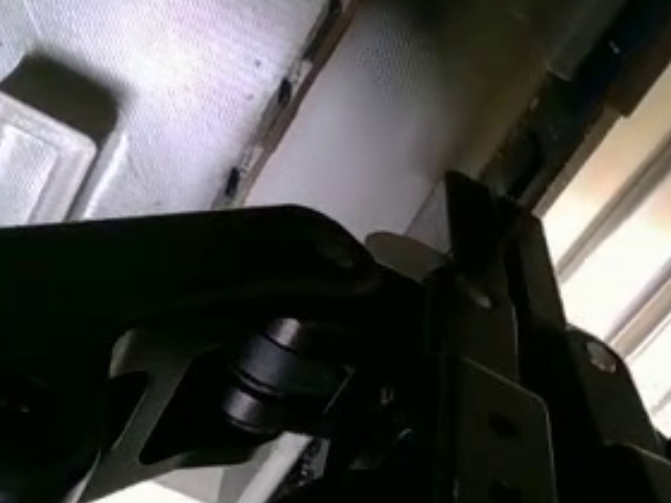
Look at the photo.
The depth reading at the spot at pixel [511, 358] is 10.8 centimetres.
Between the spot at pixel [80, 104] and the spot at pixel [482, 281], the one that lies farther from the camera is the spot at pixel [80, 104].
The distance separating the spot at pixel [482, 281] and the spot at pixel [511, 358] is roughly 1.9 centimetres.
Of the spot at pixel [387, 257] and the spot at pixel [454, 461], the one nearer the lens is the spot at pixel [454, 461].
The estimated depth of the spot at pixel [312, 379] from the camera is 11.2 centimetres.
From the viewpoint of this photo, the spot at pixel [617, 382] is 11.6 centimetres away.
